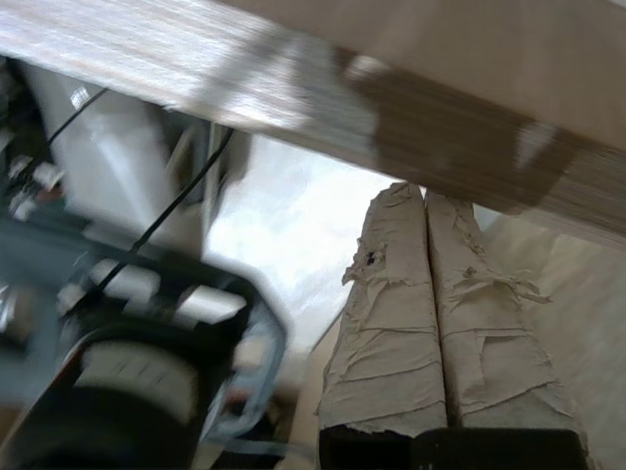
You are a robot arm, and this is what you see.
[request] ok so pixel <156, 398> and pixel <165, 292>, which one is further away from the camera in this shot
Answer in JSON.
[reply] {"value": "pixel <165, 292>"}
[request] Work out how far pixel <69, 250> is from the camera's viewpoint. Answer in centimetres. Roughly is fine. Answer in JSON.
[reply] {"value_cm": 32}
[request] From where this photo was taken, how far away is pixel <235, 309> in centimetres? Roughly is fine. Answer in JSON.
[reply] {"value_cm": 33}
[request] how far away is pixel <163, 358> from the camera in this shot
Answer in centimetres. Roughly is fine. Answer in JSON.
[reply] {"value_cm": 30}
[request] Distance of pixel <149, 354> from the lens in centimetres? Roughly is fine. Answer in JSON.
[reply] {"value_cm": 30}
